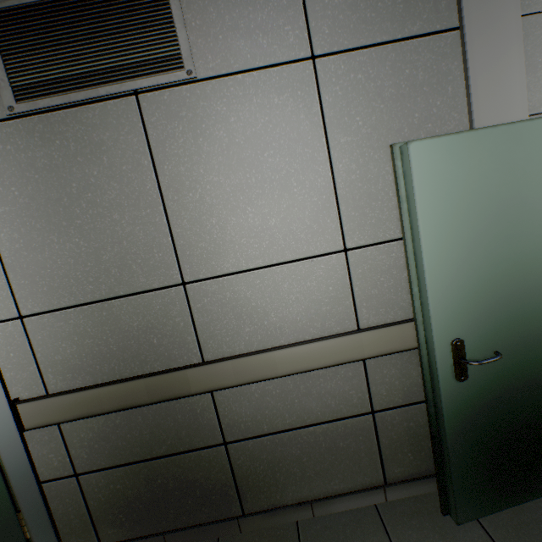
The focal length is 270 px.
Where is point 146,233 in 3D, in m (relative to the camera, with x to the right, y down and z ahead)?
(-0.68, -0.20, 1.47)

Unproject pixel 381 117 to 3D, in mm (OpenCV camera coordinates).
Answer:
(584, -812, 1432)

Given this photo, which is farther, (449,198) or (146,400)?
(146,400)

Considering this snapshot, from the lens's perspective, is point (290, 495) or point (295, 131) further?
point (290, 495)

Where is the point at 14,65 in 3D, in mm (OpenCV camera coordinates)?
(-1259, -1009, 1332)

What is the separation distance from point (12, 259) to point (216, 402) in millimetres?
1369

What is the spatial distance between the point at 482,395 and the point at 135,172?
2.15 m

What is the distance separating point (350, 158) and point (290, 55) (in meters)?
0.60

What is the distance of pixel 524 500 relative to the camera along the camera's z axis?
1516 millimetres

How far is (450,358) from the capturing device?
1.36 meters

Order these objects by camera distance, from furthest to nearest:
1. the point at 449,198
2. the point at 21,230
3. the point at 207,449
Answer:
the point at 207,449 → the point at 21,230 → the point at 449,198

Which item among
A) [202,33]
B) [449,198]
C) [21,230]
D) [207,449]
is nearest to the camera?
[449,198]

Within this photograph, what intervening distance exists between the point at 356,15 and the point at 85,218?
68.7 inches

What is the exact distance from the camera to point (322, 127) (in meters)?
1.43

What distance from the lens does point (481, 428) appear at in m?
1.43

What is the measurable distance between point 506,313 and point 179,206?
1777 millimetres

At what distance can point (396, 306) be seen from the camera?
157 centimetres

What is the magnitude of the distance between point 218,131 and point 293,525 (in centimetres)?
235

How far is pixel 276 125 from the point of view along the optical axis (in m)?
1.42

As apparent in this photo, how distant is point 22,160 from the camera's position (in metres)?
1.40

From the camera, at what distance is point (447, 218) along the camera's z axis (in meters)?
1.28

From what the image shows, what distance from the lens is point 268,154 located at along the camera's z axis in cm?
144
